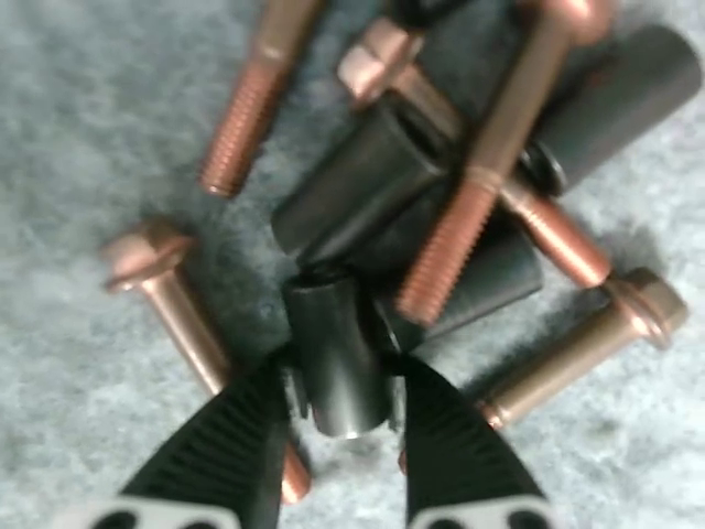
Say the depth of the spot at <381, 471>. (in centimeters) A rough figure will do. 15cm.
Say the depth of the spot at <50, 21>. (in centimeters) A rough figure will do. 11cm.
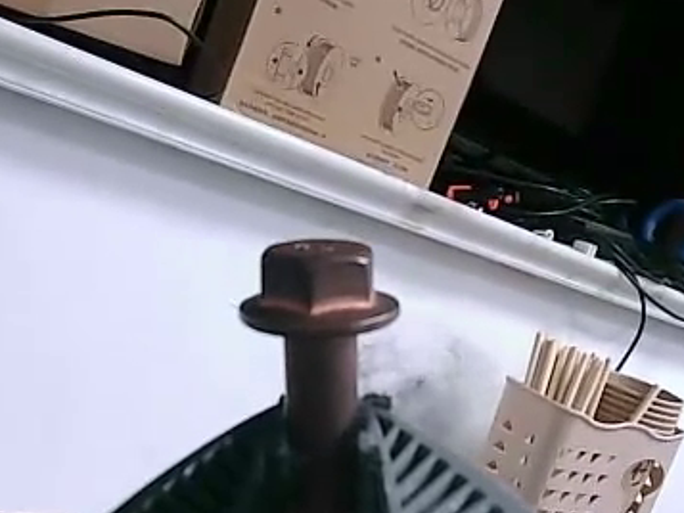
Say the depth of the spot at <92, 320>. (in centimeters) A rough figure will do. 50cm.
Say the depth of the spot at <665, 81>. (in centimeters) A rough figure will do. 97cm.
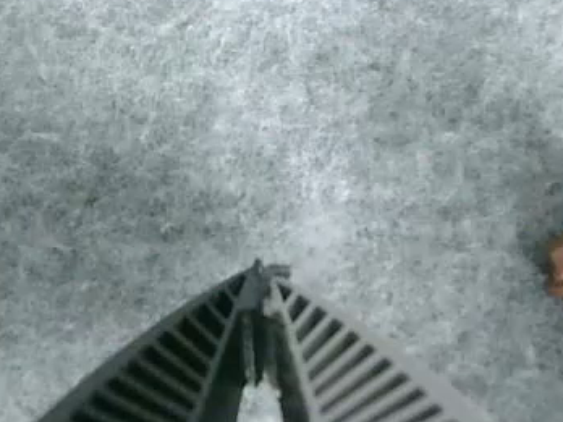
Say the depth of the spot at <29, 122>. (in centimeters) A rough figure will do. 17cm.
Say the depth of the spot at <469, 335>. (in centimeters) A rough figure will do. 16cm.
